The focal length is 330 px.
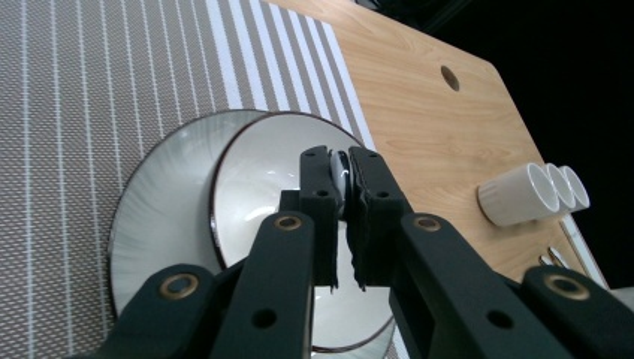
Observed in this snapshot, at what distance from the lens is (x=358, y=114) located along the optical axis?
1.088 ft

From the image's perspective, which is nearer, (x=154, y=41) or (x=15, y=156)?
(x=15, y=156)

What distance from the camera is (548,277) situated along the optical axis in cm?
6.1

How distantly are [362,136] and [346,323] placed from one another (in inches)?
8.06

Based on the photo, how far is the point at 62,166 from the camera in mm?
164

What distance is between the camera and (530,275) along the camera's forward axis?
6.1cm

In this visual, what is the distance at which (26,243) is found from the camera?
145mm

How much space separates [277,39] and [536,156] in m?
0.570

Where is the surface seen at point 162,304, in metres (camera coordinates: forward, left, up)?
(0.055, 0.026, -0.021)

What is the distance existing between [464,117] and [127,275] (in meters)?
0.485

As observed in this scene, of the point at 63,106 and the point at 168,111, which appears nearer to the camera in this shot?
the point at 63,106

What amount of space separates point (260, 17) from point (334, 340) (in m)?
0.282

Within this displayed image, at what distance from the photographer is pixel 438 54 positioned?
53.3 centimetres

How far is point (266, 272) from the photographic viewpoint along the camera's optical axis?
6.1 centimetres

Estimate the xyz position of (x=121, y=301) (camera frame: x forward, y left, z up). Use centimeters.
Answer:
(13.4, 8.1, -5.1)

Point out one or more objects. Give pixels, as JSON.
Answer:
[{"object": "white spoon", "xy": [340, 171]}]

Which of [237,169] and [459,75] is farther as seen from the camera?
[459,75]

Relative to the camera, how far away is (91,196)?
0.166 metres
